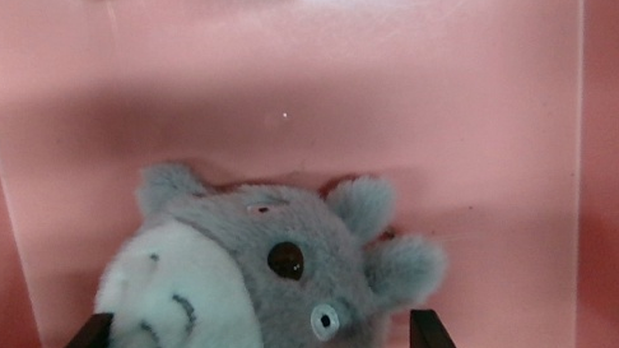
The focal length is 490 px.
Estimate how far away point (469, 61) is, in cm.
17.3
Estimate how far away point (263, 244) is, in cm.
13.5
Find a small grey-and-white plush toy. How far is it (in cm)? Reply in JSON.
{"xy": [250, 297], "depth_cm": 12.5}
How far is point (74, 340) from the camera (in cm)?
13.0
